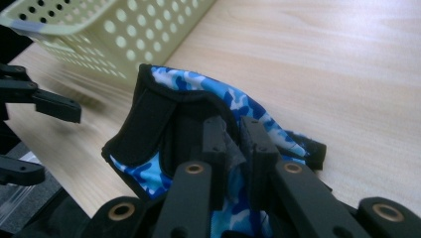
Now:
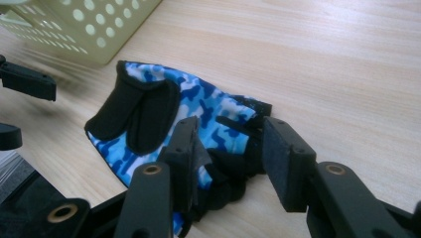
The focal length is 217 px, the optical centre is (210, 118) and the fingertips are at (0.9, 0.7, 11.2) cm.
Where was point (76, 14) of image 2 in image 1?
[119, 41]
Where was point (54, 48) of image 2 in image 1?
[91, 70]
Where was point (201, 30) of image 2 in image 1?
[240, 53]
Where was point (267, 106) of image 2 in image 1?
[321, 146]
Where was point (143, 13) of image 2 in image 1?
[180, 36]
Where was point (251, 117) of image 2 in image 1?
[305, 155]
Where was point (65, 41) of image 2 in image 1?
[104, 66]
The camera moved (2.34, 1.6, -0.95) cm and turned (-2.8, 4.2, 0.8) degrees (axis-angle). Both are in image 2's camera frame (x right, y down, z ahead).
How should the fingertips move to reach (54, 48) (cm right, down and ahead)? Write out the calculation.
Match in image 1: (91, 70)
Lens distortion: small, but the parallax is too slight for a reliable depth
Depth ≈ 26.4 cm
Right of the camera ≈ -19.2 cm
Down from the camera ≈ -8.7 cm
Offset = (right, down, depth) - fingertips = (-19.2, -8.7, 26.4) - (0.9, 0.7, 11.2) = (-20.1, -9.4, 15.2) cm
Between the fingers? no
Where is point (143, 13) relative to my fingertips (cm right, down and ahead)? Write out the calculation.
Match in image 1: (180, 36)
Lens distortion: small
Without the rotation = (180, 36) rotated by (2.8, -4.2, -0.8) degrees = (162, 23)
Disparity in x = 162 - 143 = 19 px
Pixels from centre = 162 - 210 = -48 px
Depth = (focal length × move right - pixels from centre × move ahead) / disparity = (217 × 2.34 - (-48) × (-0.95)) / 19 = (507.78 - 45.6) / 19 = 462.18 / 19 = 24.3 cm
Right of the camera ≈ -7.5 cm
Down from the camera ≈ -12.0 cm
Offset = (right, down, depth) - fingertips = (-7.5, -12.0, 24.3) - (0.9, 0.7, 11.2) = (-8.4, -12.7, 13.1) cm
Between the fingers? no
